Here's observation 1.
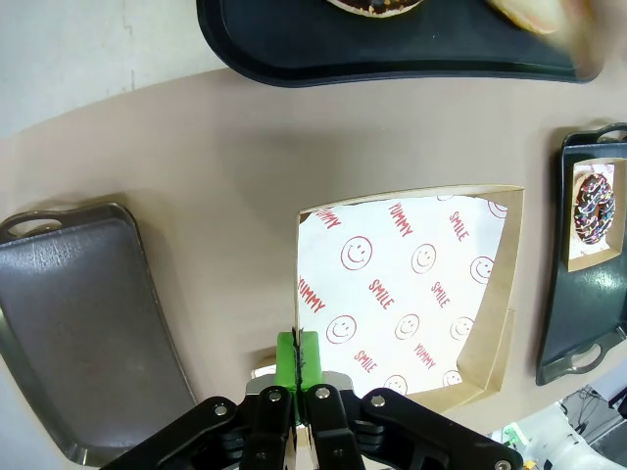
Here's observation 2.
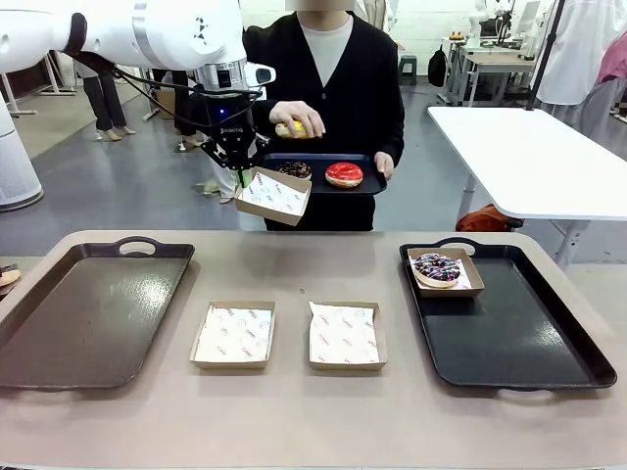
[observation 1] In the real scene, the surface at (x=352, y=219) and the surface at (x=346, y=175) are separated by 20.2 centimeters, point to point.
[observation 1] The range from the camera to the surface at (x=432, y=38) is 31.7 centimeters.
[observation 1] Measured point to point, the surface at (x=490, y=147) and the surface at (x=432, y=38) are 13.9 centimeters apart.
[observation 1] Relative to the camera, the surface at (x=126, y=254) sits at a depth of 34.6 centimeters.
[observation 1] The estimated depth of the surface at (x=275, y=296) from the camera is 38.1 centimeters.
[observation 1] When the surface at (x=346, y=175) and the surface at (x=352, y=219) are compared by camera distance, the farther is the surface at (x=346, y=175).
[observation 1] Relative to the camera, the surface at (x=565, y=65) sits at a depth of 33.7 centimeters.
